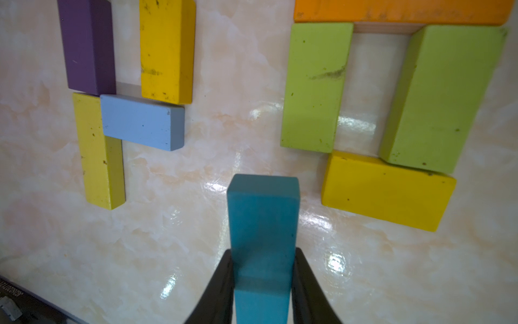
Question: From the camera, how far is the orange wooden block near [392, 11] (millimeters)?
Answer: Estimated at 84 mm.

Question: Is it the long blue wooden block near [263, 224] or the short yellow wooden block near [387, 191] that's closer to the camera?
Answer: The nearer one is the long blue wooden block.

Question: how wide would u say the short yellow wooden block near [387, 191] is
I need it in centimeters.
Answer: 3.0 cm or so.

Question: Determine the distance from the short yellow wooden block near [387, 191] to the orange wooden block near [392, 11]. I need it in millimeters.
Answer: approx 83 mm

